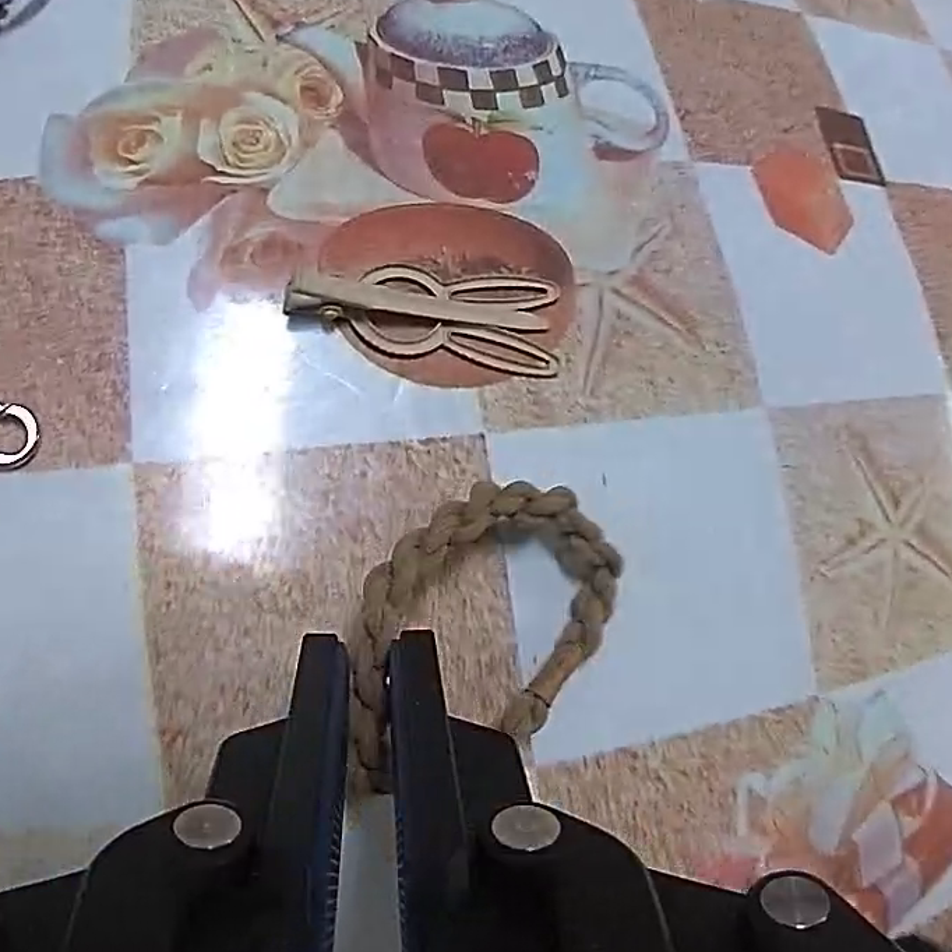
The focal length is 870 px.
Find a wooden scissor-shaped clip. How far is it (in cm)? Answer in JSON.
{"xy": [447, 313], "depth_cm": 16.9}
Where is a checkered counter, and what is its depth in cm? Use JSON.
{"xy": [714, 485], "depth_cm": 17.1}
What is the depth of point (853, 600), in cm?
16.9
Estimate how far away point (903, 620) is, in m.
0.170
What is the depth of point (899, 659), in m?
0.167
